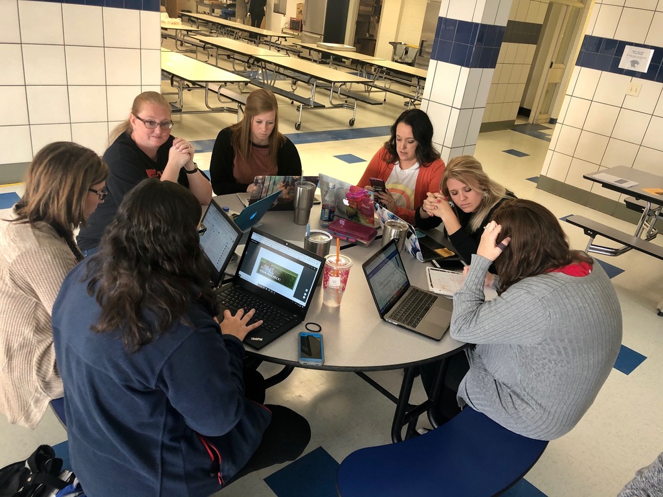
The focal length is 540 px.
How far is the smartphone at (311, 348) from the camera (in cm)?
170.4
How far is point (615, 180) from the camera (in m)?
4.048
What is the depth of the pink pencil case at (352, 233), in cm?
246.1
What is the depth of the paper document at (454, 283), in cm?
224.6
